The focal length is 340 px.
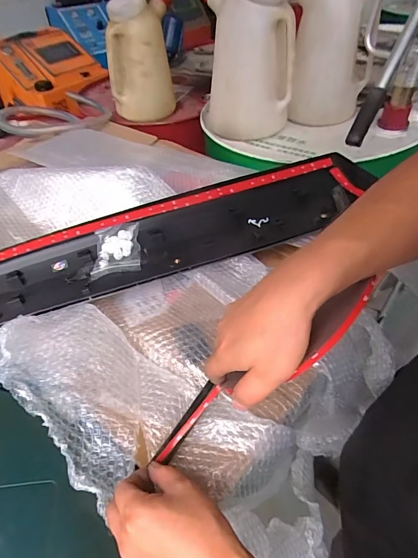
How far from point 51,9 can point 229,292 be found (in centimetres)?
225.4

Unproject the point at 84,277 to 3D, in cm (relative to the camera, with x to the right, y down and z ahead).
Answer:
(-19.9, -0.1, 53.1)

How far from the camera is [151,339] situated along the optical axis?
462 millimetres

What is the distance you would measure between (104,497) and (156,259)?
1.089 ft

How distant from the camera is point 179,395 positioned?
0.40m

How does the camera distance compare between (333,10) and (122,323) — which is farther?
(333,10)

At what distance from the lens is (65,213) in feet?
2.06

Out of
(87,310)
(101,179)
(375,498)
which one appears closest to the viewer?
(375,498)

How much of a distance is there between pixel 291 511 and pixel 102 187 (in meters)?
0.64

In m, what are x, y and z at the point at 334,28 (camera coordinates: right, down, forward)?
(0.269, -0.537, 0.779)

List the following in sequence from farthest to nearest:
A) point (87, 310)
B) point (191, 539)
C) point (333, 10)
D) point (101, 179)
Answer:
point (333, 10) → point (101, 179) → point (87, 310) → point (191, 539)

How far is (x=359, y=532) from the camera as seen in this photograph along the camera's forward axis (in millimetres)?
364

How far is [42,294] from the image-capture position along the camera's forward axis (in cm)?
50.8

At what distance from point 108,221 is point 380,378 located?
0.48m

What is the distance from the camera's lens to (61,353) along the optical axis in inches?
16.28

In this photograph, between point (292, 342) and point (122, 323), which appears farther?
point (122, 323)

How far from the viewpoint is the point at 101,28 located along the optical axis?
188.7cm

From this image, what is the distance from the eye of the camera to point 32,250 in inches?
21.53

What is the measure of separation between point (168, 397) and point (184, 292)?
0.19 meters

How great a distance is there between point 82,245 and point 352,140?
0.53 m

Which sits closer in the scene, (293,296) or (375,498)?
(293,296)

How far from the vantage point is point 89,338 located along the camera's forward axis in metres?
0.43

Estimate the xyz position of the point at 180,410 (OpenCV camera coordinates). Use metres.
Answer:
(-0.034, 0.155, 0.393)
